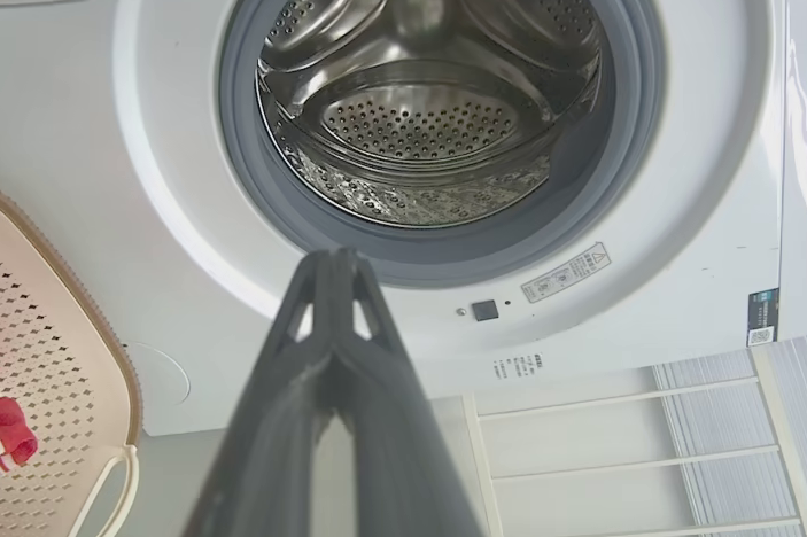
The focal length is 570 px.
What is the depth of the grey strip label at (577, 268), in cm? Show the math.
Real size ~ 8.4 cm
Opposite edges: (525, 297), (607, 252)
Size in pixels = sqrt((607 - 525)**2 + (297 - 252)**2) = 94 px
Depth = focal length * real size / size in pixels = 570 * 8.4 / 94 = 50.9 cm
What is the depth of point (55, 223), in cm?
53.8
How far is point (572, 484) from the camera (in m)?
1.871
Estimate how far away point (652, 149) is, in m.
0.443
